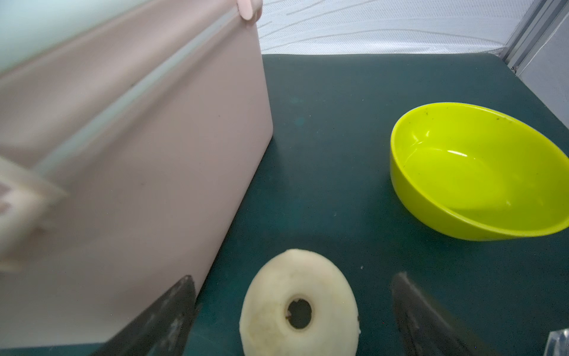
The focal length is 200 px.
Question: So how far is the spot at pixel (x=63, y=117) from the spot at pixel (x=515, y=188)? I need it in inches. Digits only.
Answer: 10.6

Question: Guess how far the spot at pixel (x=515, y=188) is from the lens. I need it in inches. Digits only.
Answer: 6.1

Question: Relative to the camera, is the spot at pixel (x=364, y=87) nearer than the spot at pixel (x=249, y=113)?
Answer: no

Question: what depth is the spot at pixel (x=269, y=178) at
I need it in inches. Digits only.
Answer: 8.4

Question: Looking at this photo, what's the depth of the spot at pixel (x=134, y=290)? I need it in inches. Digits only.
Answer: 4.1

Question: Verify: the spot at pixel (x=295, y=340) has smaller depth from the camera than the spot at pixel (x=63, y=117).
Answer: no

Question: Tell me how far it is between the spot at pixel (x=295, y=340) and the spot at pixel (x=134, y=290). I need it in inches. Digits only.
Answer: 3.5

